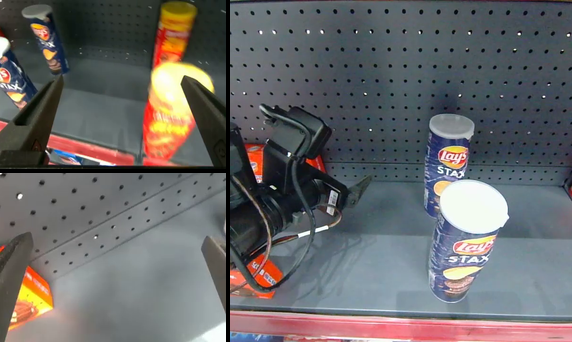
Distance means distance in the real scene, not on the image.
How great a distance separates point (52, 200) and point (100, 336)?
0.522ft

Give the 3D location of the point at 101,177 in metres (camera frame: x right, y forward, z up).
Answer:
(-0.012, 0.226, 0.084)

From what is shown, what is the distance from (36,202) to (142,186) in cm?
12.4

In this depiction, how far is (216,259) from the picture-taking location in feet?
0.367

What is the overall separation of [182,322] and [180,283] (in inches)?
1.84

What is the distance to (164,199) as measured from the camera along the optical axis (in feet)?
0.942

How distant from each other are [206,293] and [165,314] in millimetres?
52

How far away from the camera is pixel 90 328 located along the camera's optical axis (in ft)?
0.840

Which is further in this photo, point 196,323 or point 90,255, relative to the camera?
point 90,255

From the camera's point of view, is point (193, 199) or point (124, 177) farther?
point (193, 199)

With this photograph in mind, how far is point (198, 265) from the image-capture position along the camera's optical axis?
272mm

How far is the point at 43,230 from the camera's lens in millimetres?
240

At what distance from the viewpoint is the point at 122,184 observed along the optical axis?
243 mm

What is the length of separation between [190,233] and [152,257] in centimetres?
6.1

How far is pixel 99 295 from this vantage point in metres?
0.277

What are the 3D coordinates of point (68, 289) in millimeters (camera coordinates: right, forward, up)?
(-60, 290, -43)

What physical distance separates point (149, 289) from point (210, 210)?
148mm

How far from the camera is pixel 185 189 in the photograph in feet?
0.957

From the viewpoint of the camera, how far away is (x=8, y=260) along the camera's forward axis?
0.310 feet

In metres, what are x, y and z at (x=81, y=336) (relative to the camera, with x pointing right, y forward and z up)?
(-0.037, 0.253, -0.092)
